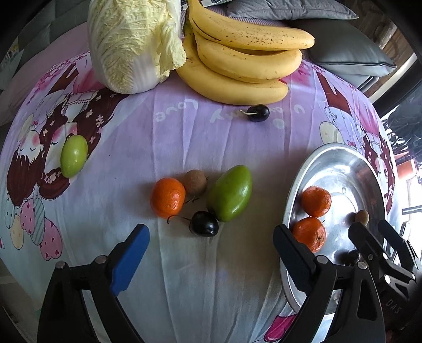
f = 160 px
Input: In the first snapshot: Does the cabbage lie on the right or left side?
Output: left
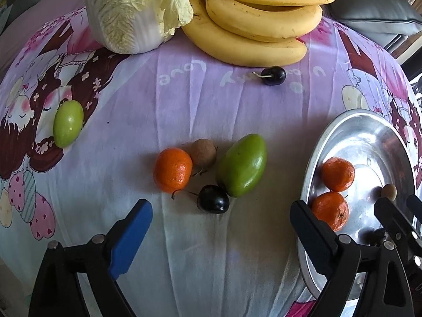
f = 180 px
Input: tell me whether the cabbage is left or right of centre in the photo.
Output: left
